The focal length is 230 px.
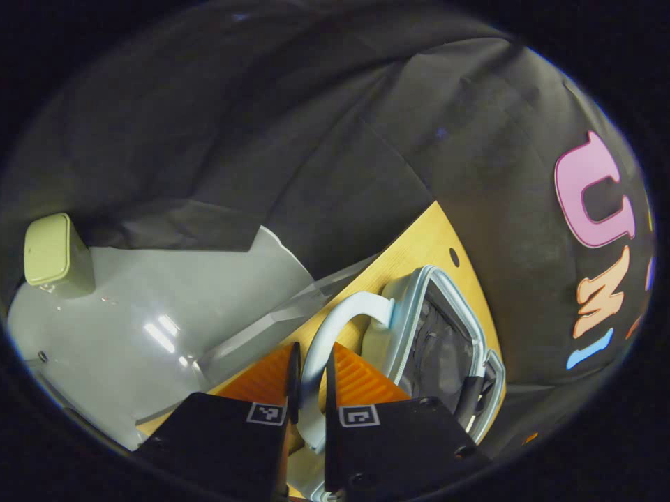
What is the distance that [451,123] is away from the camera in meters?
0.44

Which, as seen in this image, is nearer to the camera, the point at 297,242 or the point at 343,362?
the point at 343,362

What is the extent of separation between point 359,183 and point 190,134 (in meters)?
0.51

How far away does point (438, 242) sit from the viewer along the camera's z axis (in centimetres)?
45.1

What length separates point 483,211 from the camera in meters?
0.51

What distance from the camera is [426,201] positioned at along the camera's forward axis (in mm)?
600

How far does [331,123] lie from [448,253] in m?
0.48

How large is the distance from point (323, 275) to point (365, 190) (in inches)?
19.88

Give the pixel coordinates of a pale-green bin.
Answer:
[52,252]

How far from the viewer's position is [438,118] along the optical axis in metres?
0.45

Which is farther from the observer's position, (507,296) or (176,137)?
(507,296)

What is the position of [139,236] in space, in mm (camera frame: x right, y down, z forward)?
(-650, -61, 535)

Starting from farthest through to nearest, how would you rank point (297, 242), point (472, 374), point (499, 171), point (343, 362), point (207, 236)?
point (297, 242), point (207, 236), point (499, 171), point (472, 374), point (343, 362)

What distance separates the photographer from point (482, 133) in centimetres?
40.6

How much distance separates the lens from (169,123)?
0.29m

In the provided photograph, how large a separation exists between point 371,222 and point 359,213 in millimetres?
53

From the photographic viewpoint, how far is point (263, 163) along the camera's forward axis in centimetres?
56.1

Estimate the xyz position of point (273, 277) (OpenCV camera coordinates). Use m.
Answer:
(-0.276, 0.139, 0.977)
